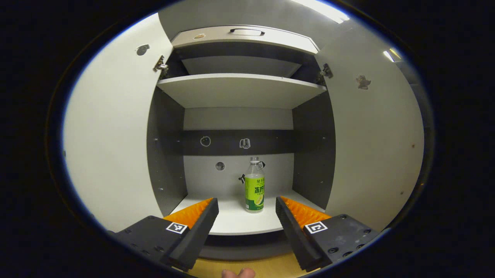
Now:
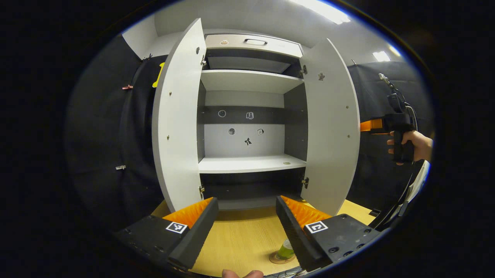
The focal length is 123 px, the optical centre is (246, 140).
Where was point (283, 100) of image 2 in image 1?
[292, 117]
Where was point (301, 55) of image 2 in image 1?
[315, 50]
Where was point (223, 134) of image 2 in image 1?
[209, 170]
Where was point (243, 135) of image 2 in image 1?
[236, 171]
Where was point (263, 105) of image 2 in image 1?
[264, 126]
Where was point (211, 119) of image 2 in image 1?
[192, 150]
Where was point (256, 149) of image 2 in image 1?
hidden
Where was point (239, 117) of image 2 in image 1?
[230, 145]
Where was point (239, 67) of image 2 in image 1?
[229, 73]
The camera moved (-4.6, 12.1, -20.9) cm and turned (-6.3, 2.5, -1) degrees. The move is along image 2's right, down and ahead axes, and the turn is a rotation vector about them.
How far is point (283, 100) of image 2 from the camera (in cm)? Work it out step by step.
In image 1: (292, 117)
Lens distortion: too large to triangulate
Estimated depth ≈ 72.5 cm
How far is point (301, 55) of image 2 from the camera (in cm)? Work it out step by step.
In image 1: (315, 50)
Lens distortion: too large to triangulate
Estimated depth ≈ 44.3 cm
